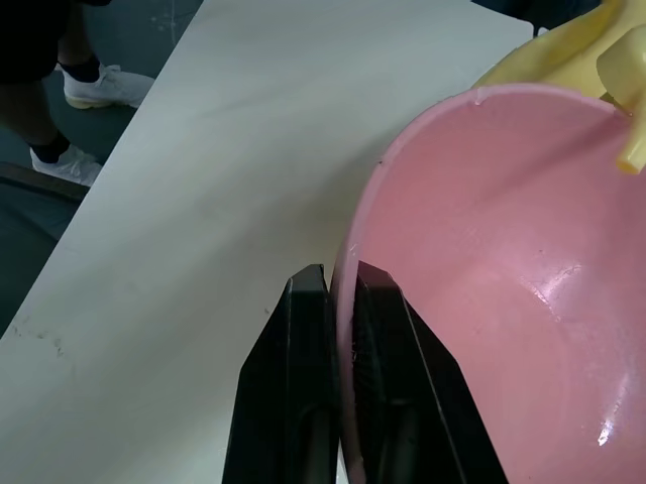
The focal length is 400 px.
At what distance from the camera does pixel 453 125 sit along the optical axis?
3.66 inches

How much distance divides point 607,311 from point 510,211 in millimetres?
57

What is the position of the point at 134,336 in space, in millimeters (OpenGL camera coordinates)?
(-107, -56, -231)

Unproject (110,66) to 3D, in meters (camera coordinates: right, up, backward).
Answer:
(-0.640, 0.544, -1.218)

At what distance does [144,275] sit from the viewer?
249mm

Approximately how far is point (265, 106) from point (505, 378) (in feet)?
0.95

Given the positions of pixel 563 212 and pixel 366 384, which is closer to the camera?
pixel 366 384

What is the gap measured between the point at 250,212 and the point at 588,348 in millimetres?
218

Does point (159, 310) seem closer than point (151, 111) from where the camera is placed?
Yes

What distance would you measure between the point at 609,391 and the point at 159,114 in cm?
32.5

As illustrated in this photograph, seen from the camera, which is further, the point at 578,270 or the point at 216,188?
the point at 216,188

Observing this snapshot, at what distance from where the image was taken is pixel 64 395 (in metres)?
0.21

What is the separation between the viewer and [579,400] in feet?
0.48

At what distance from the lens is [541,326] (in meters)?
0.15

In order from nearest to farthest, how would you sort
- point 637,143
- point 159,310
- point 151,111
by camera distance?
point 637,143 < point 159,310 < point 151,111

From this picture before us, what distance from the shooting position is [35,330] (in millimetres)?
218

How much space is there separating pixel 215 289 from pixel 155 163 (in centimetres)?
10.7

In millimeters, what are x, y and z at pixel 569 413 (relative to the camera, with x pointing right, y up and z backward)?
(93, -64, -145)

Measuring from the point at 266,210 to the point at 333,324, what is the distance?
0.762 ft

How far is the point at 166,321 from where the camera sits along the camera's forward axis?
240mm

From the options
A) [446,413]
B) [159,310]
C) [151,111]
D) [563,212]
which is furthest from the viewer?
[151,111]

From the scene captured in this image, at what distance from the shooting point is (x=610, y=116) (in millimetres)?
110

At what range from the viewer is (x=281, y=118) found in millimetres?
348
